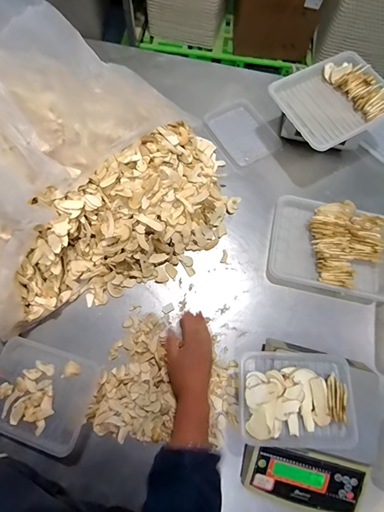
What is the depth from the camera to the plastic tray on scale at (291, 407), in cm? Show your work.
Opposite edges: (239, 402), (354, 402)
Real size across the view ~ 18.4 cm
Size in the image = 354 - 239 = 115 px
Focal length ~ 310 px
Depth = focal length * real size / size in the image = 310 * 18.4 / 115 = 49.6 cm
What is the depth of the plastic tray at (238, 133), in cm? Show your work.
Opposite edges: (225, 106), (263, 158)
Real size across the view ~ 16.8 cm
Size in the image = sqrt((263 - 225)**2 + (158 - 106)**2) = 64 px
Depth = focal length * real size / size in the image = 310 * 16.8 / 64 = 81.4 cm
